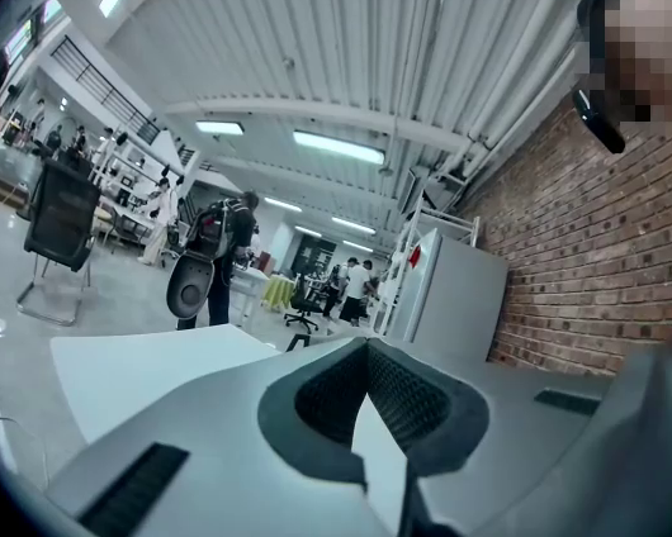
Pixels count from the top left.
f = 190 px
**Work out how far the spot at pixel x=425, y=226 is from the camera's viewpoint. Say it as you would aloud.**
One hundred seventy-four centimetres.

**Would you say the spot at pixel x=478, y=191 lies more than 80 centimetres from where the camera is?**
Yes.

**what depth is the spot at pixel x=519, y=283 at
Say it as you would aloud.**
Eighty-six centimetres.

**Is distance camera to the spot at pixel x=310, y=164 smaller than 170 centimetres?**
No.

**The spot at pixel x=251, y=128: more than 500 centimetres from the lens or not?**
No.

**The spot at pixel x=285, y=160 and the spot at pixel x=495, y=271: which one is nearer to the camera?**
The spot at pixel x=495, y=271.

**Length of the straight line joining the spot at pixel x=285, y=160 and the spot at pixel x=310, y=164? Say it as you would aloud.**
Fifty-nine centimetres.

